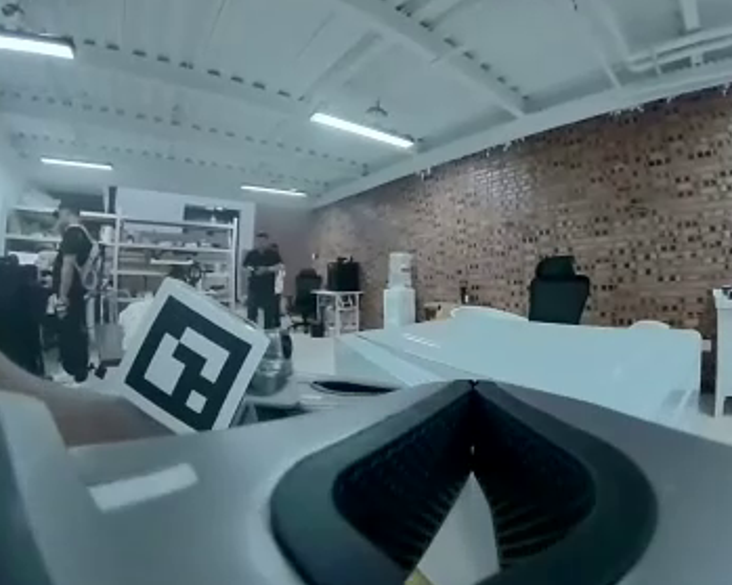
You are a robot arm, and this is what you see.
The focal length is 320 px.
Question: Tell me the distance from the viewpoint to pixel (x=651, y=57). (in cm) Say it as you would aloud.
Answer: one hundred twenty-seven centimetres

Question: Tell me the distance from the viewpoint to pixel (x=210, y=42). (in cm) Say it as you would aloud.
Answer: two hundred twenty-nine centimetres

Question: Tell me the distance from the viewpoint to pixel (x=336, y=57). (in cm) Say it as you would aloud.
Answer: two hundred forty-five centimetres

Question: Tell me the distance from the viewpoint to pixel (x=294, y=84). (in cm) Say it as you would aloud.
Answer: two hundred ninety-seven centimetres

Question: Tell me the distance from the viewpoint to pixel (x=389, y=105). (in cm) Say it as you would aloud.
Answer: three hundred twenty-four centimetres

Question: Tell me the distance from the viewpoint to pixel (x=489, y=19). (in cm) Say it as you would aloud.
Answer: one hundred sixty-nine centimetres

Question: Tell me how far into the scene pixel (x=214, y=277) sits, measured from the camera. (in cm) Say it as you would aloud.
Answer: five hundred forty-three centimetres

